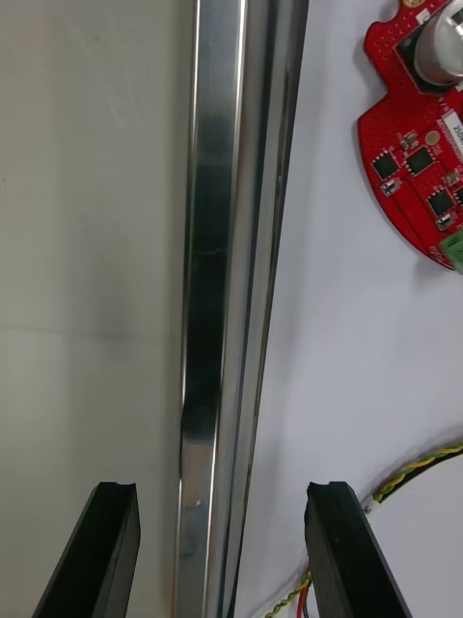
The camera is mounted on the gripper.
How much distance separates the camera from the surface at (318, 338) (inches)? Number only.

4.9

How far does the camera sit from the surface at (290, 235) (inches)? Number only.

4.5

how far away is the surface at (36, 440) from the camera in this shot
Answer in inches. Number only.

5.8

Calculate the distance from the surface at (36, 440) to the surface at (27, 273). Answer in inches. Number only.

2.6

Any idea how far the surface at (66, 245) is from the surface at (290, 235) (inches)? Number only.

2.8

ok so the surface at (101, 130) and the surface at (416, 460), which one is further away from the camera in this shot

surface at (416, 460)

